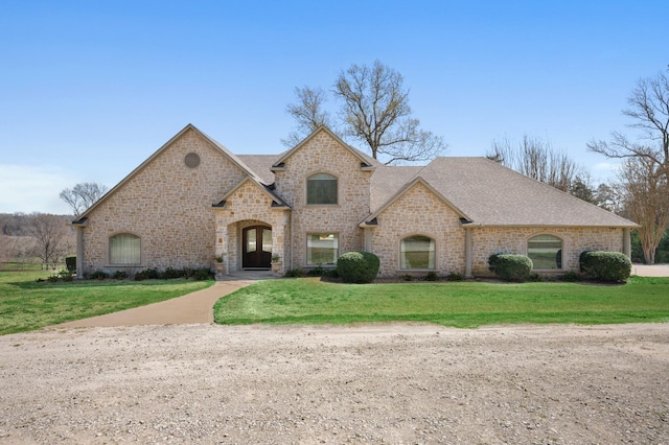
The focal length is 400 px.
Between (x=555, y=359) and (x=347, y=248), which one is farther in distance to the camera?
(x=347, y=248)

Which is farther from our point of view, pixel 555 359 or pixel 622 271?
pixel 622 271

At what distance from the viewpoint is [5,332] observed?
971 centimetres

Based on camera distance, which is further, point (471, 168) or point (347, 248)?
point (471, 168)

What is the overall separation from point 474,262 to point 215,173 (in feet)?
47.2

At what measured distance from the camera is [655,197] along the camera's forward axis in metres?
35.5

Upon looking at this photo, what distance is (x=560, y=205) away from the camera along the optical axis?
21.6 m

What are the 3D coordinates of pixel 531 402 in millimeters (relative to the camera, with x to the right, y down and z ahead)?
(2906, 2659, 5852)

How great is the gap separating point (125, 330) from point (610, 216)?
2266cm

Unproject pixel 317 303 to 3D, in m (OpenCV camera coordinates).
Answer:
(-0.57, 2.69, 13.18)

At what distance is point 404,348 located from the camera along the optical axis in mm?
8352

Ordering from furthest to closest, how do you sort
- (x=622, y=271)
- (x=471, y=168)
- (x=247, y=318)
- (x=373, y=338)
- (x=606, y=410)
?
1. (x=471, y=168)
2. (x=622, y=271)
3. (x=247, y=318)
4. (x=373, y=338)
5. (x=606, y=410)

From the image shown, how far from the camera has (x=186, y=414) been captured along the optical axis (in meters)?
5.45

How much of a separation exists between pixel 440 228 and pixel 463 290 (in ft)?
15.6

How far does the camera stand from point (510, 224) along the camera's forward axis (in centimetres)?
1992

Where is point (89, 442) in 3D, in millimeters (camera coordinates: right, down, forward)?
(-2937, 2637, 4754)

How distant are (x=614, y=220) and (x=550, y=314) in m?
12.3

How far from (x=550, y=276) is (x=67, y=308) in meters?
20.8

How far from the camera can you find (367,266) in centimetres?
1817

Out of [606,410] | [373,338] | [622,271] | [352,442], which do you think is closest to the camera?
[352,442]

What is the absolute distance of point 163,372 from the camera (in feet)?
23.0

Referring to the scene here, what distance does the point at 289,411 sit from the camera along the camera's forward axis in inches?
217

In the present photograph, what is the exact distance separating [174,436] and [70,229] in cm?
5036
